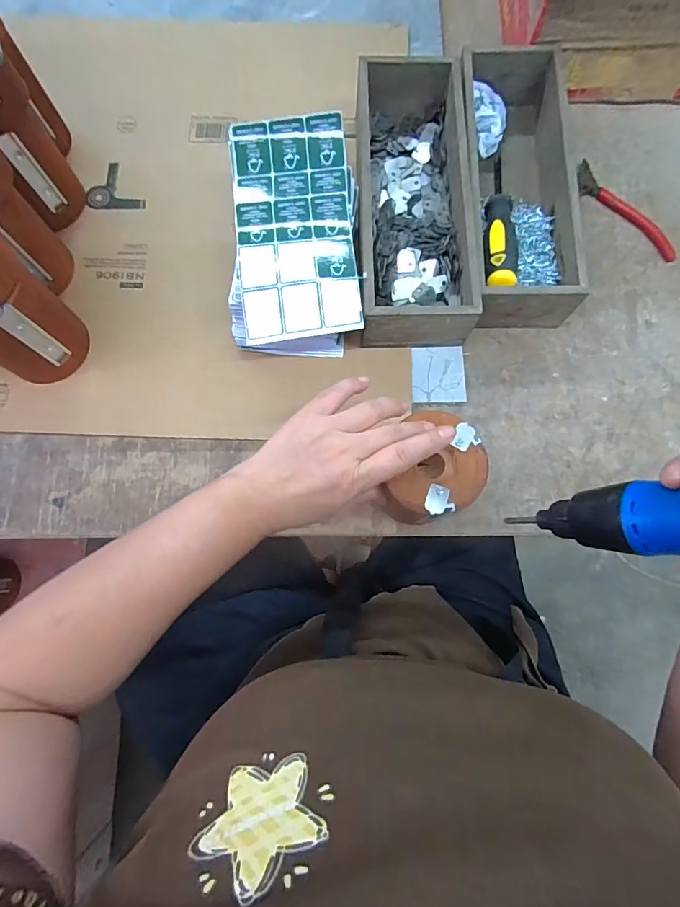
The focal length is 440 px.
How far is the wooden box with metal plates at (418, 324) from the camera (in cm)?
44.1
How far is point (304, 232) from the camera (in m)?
0.382
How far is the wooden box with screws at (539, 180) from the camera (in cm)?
45.0
